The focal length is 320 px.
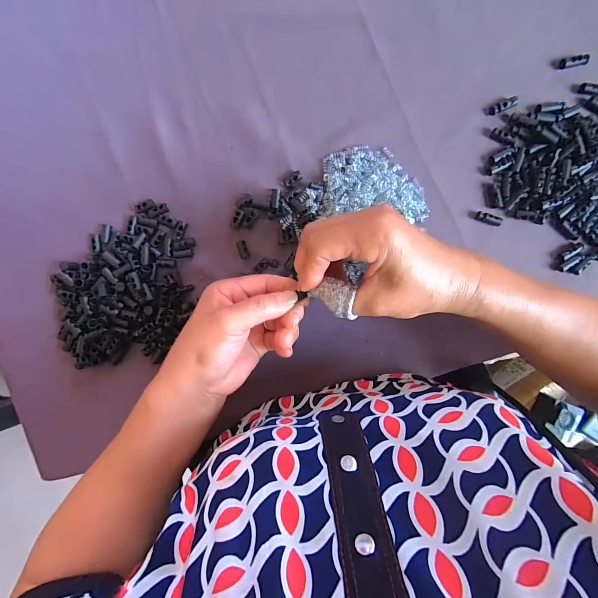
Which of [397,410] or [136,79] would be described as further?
[136,79]

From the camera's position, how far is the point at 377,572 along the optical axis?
6.13 inches

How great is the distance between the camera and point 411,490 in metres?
0.19

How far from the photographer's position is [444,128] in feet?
1.04

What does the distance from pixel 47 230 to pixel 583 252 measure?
54.8cm

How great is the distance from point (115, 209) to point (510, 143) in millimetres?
402

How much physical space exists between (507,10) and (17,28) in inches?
18.87

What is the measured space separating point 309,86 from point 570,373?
0.34 m

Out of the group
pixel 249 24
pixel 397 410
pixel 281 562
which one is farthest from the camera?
pixel 249 24

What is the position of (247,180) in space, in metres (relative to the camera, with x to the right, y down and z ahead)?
(-0.052, -0.120, 0.318)

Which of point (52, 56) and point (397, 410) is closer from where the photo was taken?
point (397, 410)

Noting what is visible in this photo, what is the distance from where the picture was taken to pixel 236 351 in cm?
23.9

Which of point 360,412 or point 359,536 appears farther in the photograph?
point 360,412

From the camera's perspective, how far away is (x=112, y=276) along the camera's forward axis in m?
0.31

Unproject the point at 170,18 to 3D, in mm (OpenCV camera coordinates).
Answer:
(-125, -272, 305)

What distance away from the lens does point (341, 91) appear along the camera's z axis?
1.018 ft

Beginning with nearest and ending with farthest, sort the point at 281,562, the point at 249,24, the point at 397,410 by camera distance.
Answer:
the point at 281,562 → the point at 397,410 → the point at 249,24

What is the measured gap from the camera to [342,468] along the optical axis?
20.0 cm

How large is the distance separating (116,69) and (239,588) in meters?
0.43

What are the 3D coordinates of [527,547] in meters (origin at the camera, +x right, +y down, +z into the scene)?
(0.112, 0.122, 0.154)

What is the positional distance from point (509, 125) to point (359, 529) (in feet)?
1.22

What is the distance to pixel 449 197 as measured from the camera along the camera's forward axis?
0.32 metres

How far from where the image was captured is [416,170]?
31.9 centimetres
